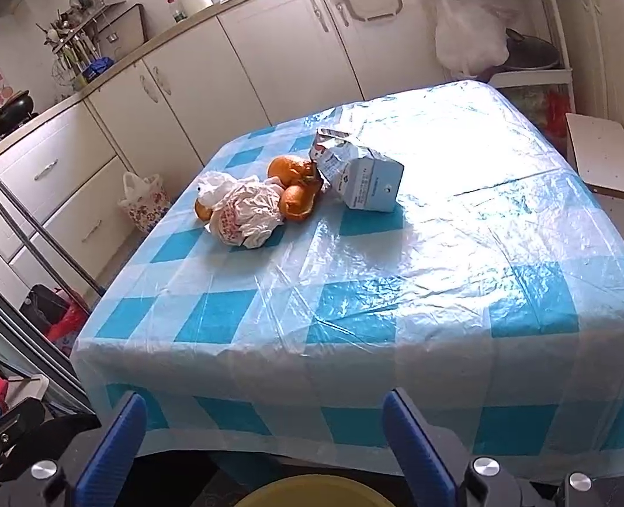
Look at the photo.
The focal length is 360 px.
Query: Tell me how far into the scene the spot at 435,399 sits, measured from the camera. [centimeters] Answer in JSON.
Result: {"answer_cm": 19.9}
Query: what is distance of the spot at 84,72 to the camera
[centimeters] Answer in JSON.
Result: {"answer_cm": 127.2}
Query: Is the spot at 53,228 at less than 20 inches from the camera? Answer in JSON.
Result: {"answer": false}
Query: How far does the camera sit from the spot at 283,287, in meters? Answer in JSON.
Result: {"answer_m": 0.270}
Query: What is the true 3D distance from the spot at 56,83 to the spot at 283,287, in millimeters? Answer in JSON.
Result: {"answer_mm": 2275}
